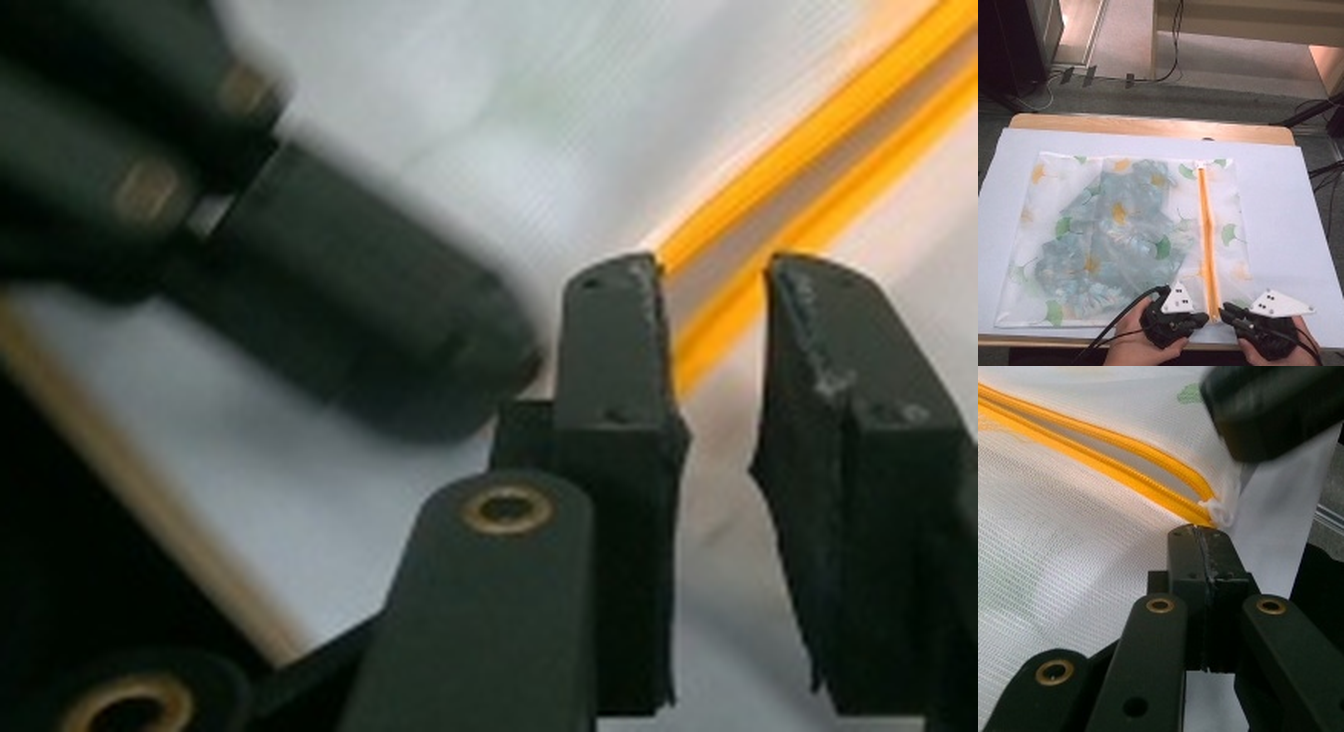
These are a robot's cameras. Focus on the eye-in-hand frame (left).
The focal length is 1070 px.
1. Depth estimate for the zipper at <917, 41>, please.
15 cm
2. For this image, determine the depth of the spot at pixel <677, 217>.
15 cm
3. How far are the zipper at <917, 41> and the spot at pixel <310, 51> from each other?
10 cm
4. At what distance from the camera does the spot at pixel <198, 533> appear?
15 cm
